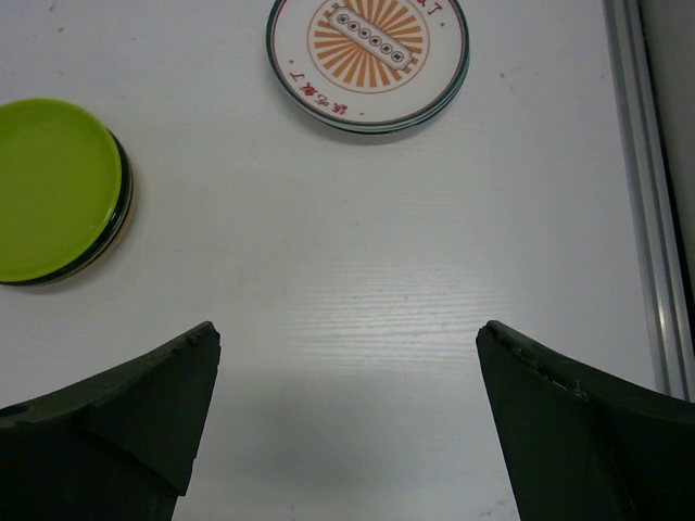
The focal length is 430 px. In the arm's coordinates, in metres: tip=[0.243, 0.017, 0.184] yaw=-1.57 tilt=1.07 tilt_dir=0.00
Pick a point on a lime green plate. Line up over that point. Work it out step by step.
Lime green plate: at (61, 174)
Going straight down, the gripper lands at: (349, 348)
Gap right in the image ≈ -0.236 m
Gap up in the image ≈ 0.142 m
Image right, in the arm's axes = (cos(yaw), sin(yaw)) = (cos(-1.57), sin(-1.57)) = (0.001, -1.000)
Image up, in the arm's axes = (-sin(yaw), cos(yaw)) = (1.000, 0.001)
Move = gap right × image right + gap up × image up = -0.236 × (0.001, -1.000) + 0.142 × (1.000, 0.001) = (0.142, 0.236) m
New position = tip + move = (0.243, 0.017) + (0.142, 0.236) = (0.385, 0.253) m
Length of the move = √(0.142² + 0.236²) = 0.275 m
Lined up to begin with (within 0.02 m)? 0.275 ≥ 0.02, so no
